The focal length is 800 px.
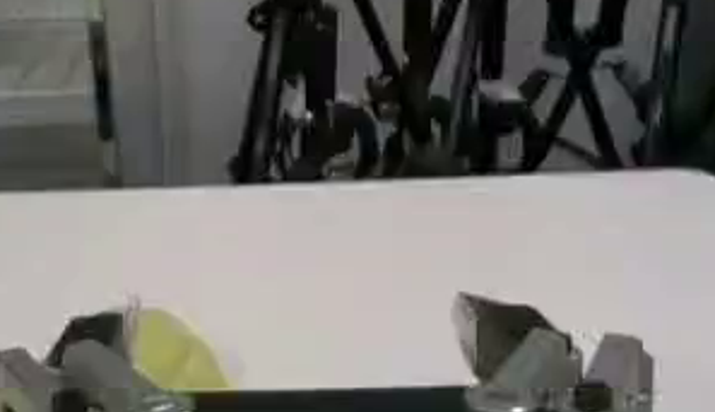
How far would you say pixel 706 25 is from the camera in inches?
46.24

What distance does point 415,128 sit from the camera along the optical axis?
109.1 cm

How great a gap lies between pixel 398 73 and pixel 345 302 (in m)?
0.729

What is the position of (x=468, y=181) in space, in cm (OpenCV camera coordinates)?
(7.3, -1.7, 54.3)

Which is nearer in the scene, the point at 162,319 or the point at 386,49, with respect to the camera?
the point at 162,319

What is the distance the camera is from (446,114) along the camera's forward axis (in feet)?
3.646

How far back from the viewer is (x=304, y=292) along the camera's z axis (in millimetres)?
414

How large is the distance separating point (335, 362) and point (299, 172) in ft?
2.205

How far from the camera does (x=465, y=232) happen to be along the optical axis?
477mm

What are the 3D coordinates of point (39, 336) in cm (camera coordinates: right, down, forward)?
(-15.1, 6.2, 37.2)

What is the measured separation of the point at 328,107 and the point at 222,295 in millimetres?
604

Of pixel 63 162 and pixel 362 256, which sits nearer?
pixel 362 256

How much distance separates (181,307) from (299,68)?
62.9 centimetres

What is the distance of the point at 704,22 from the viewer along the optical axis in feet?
3.847

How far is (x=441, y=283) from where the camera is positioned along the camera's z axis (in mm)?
425

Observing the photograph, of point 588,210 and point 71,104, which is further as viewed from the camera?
point 71,104

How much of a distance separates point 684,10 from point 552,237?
794mm

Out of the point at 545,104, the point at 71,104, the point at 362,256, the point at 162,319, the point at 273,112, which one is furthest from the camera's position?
the point at 545,104

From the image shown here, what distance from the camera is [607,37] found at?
4.156 feet

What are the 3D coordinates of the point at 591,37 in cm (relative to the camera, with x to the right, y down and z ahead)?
(36.1, -26.3, 126.1)

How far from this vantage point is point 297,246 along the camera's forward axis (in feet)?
1.500

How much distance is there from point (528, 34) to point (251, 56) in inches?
19.82

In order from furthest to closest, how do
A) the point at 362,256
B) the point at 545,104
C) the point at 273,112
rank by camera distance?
the point at 545,104 > the point at 273,112 > the point at 362,256
